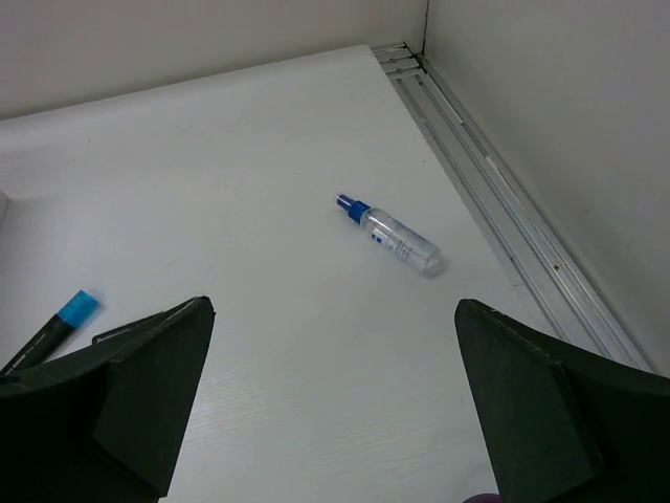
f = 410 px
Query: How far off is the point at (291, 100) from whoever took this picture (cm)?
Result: 59.3
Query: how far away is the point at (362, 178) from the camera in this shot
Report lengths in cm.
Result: 50.9
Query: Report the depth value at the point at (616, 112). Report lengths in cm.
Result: 39.6
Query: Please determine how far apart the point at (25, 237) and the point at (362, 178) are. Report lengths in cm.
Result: 40.7
